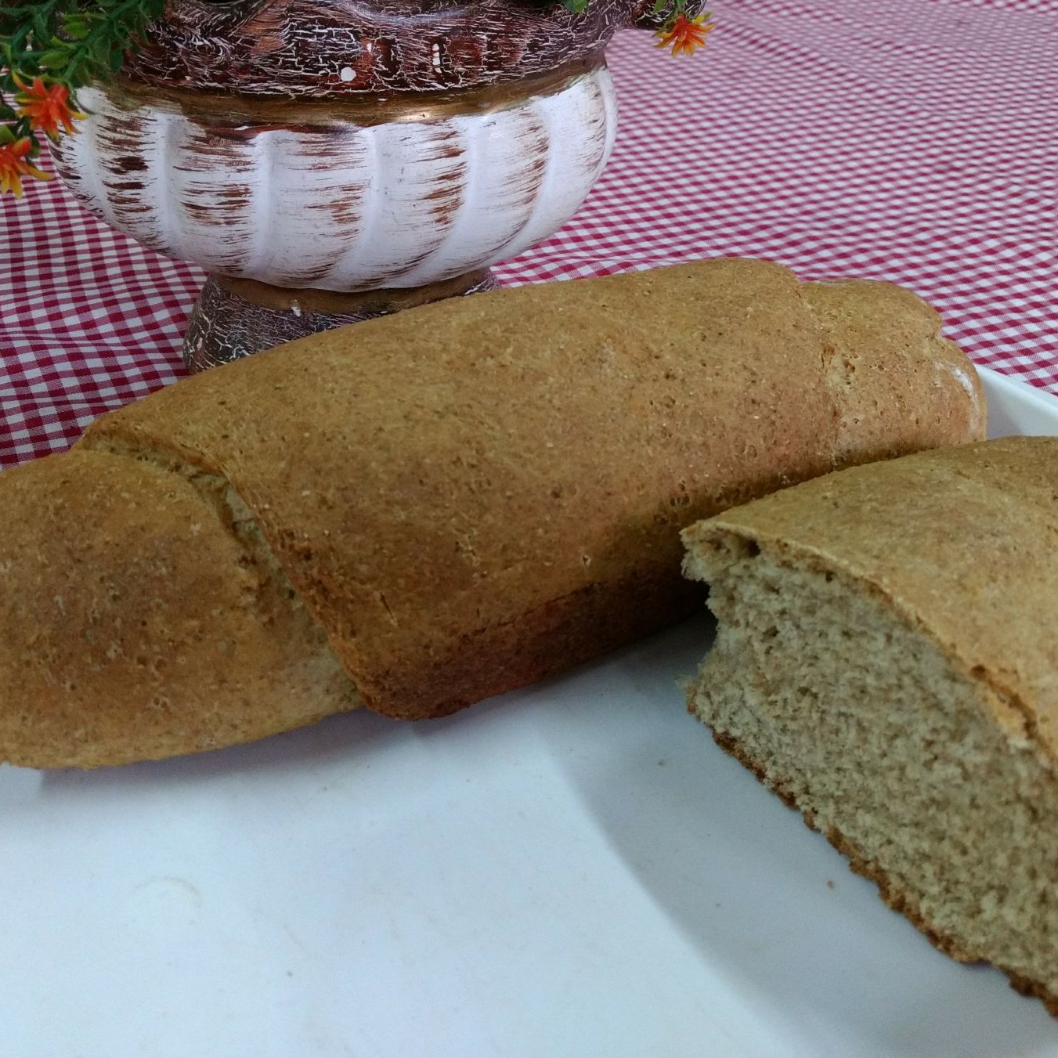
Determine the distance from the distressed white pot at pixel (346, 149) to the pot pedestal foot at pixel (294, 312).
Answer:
Looks like 0.091 m.
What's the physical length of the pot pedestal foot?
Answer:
Around 0.111 m long.
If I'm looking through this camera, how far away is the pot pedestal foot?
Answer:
It's roughly 0.625 m from the lens.
